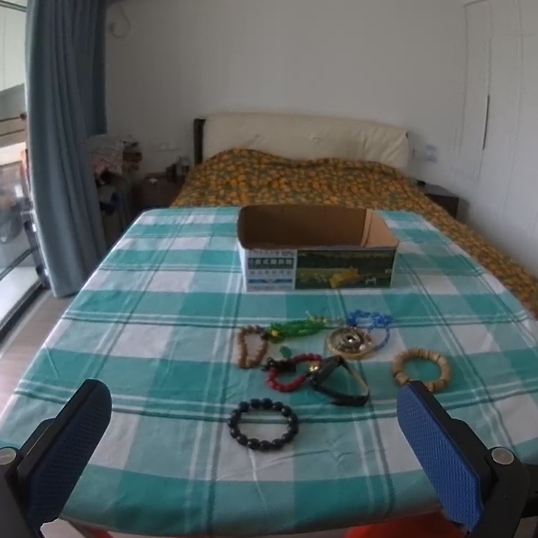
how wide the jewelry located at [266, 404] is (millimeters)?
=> Approximately 76 mm.
